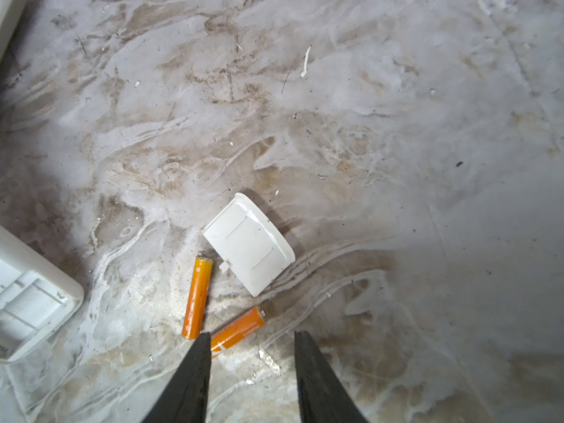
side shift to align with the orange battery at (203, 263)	left: 1.1 inches
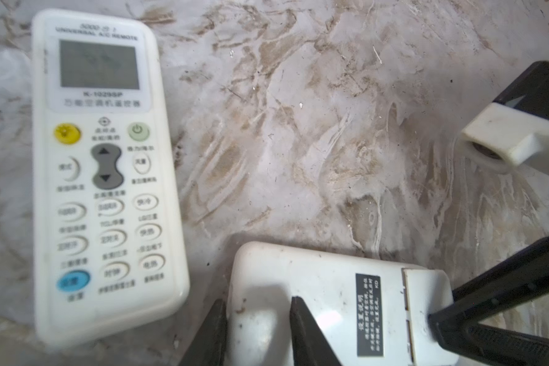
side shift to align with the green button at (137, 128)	left: 2.0 inches
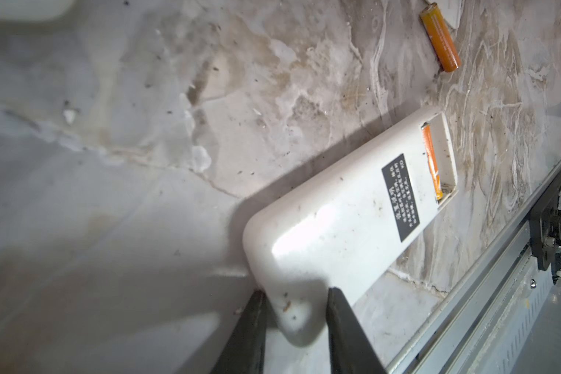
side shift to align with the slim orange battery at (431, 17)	right: 3.5 inches
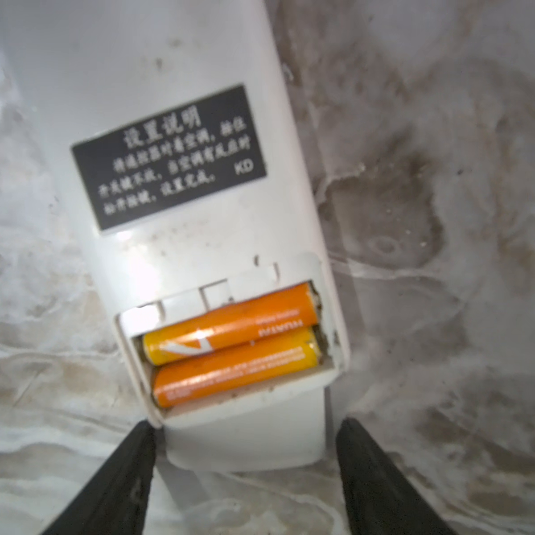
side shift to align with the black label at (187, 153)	left: 0.4 inches
